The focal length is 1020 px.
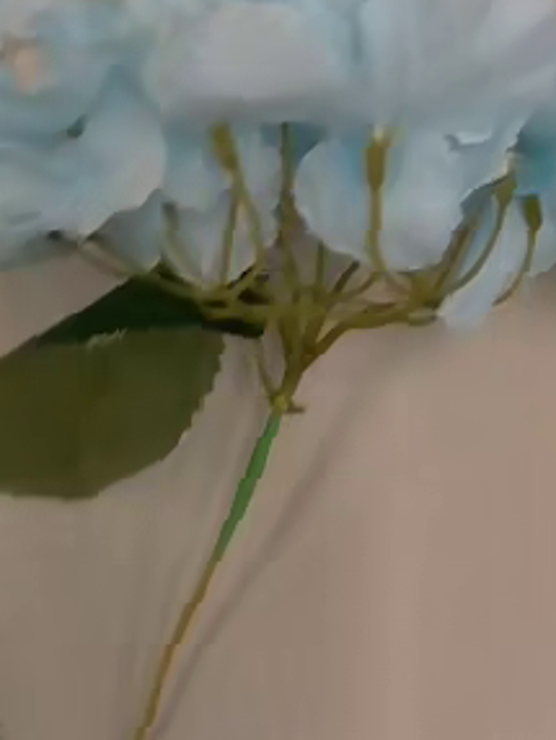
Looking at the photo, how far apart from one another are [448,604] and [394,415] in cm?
5.4

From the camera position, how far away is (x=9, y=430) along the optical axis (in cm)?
24.8

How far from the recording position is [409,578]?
276 mm

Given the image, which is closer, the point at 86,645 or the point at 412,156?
the point at 412,156

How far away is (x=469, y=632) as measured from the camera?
10.89 inches

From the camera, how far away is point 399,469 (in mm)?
270

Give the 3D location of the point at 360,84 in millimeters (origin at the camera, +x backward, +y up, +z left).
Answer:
(-184, 52, -15)

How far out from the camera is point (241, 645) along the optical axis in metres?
0.29

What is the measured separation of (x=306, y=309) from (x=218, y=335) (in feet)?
0.13

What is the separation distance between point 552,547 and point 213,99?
5.96 inches

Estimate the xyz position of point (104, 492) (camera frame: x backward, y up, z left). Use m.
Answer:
(-0.285, -0.034, 0.048)

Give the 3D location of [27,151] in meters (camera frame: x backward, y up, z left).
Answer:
(-0.212, 0.046, 0.053)

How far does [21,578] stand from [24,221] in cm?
12.2

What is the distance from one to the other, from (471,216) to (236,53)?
0.211 feet

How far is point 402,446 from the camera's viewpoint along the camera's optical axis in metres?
0.27

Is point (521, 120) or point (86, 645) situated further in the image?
point (86, 645)

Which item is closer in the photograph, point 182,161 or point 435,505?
point 182,161

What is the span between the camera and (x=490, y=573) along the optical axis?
0.893 feet

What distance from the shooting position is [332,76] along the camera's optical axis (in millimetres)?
181

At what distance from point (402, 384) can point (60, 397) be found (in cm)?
8.7

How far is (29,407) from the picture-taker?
24.5 centimetres
